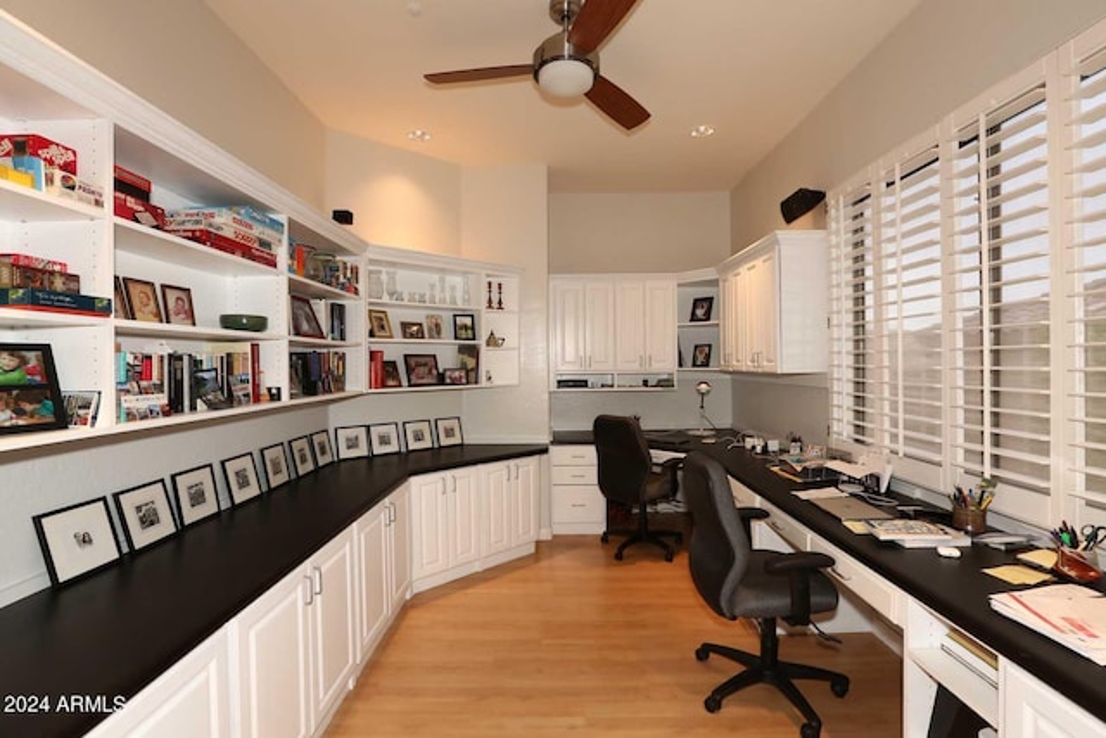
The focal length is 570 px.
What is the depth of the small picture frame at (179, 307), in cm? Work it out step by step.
Edges: (177, 285), (177, 324)
Real span ~ 15.3 cm
Span in the image = 324 - 285 = 39 px
Depth = focal length * real span / span in the image = 570 * 15.3 / 39 = 223.6 cm
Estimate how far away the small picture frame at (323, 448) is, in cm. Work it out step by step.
Edges: (319, 431), (326, 464)
Real span ~ 22.3 cm
Span in the image = sqrt((326 - 319)**2 + (464 - 431)**2) = 34 px
Depth = focal length * real span / span in the image = 570 * 22.3 / 34 = 373.9 cm
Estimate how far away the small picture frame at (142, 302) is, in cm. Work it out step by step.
Edges: (121, 278), (162, 322)
Real span ~ 21.3 cm
Span in the image = sqrt((162 - 121)**2 + (322 - 278)**2) = 60 px
Depth = focal length * real span / span in the image = 570 * 21.3 / 60 = 202.3 cm
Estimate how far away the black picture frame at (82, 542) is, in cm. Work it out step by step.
Edges: (41, 552), (116, 531)
Real span ~ 23.9 cm
Span in the image = sqrt((116 - 41)**2 + (552 - 531)**2) = 78 px
Depth = focal length * real span / span in the image = 570 * 23.9 / 78 = 174.7 cm
